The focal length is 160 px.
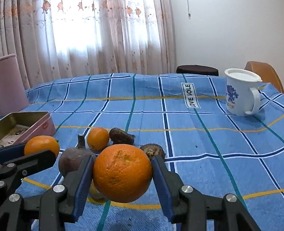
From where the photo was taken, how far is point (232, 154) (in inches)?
8.12

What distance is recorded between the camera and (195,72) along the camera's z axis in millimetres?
1850

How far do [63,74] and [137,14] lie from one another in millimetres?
1191

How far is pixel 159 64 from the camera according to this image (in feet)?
6.959

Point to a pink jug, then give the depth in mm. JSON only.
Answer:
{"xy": [1, 82], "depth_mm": 360}

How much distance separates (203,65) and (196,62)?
0.116 m

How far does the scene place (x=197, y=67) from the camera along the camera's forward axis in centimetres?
208.1

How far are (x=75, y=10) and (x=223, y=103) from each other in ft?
4.477

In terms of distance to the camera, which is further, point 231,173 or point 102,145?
point 102,145

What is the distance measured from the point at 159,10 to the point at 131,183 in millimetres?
2391

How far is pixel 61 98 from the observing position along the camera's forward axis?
0.466 m

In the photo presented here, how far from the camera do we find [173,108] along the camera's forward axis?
1.224 feet

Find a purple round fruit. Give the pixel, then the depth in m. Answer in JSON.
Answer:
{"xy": [73, 161], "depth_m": 0.159}

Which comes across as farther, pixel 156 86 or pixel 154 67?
pixel 154 67

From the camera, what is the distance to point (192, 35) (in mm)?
2178

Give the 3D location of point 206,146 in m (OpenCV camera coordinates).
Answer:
(0.103, 0.048, 0.229)

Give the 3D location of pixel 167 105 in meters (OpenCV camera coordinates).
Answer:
(0.065, -0.024, 0.387)

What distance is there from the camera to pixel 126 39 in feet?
5.148

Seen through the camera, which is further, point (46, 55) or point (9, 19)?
point (46, 55)
